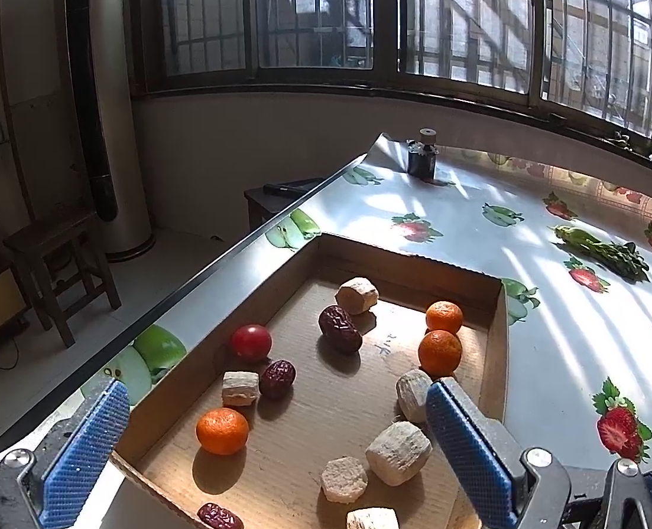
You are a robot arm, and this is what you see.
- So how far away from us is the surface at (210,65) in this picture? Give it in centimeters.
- Somewhere near 164cm.
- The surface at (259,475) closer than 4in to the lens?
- No.
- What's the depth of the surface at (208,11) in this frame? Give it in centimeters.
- It's roughly 147cm from the lens.
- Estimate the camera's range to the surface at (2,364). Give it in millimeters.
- It's 1022mm away.
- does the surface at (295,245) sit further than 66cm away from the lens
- No.
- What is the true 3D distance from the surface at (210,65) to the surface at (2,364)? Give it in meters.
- 1.78m
